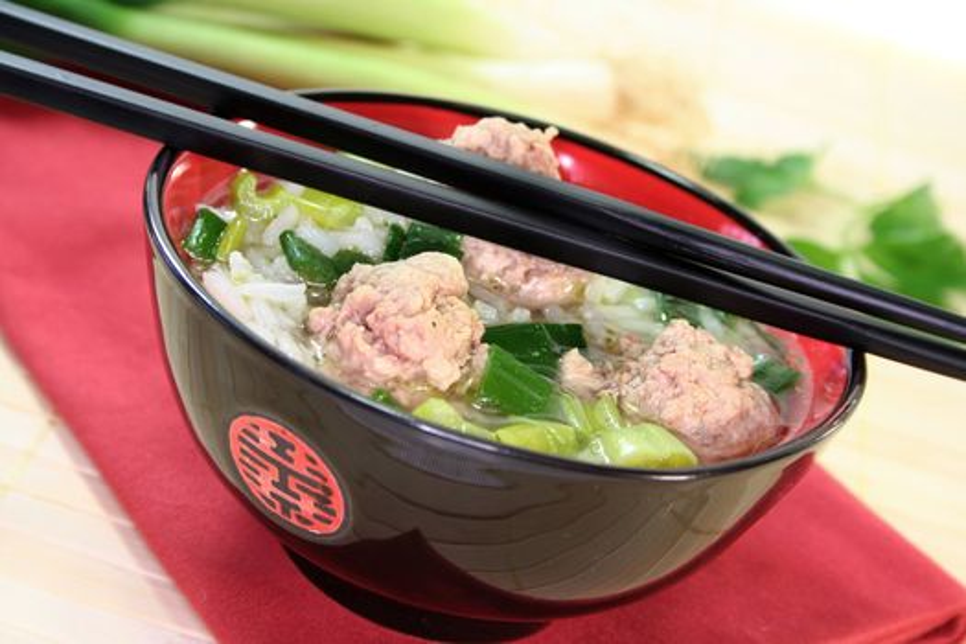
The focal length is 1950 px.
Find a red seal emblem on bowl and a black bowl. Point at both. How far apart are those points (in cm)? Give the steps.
Red seal emblem on bowl: pixel (286, 475), depth ≈ 30.3 cm
Black bowl: pixel (438, 473), depth ≈ 28.5 cm
Offset in the image plane ≈ 2.4 cm
Depth offset = 30.3 − 28.5 = 1.8 cm
Straight-line distance = √(offset in the image plane² + depth offset²) = √(2.4² + 1.8²) = 3.0 cm
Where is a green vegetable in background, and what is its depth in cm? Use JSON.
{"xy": [760, 175], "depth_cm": 53.3}
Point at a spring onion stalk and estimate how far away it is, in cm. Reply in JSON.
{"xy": [540, 437], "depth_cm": 30.8}
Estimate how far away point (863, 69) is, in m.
0.647
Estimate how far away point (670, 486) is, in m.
0.288
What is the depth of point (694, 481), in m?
0.288
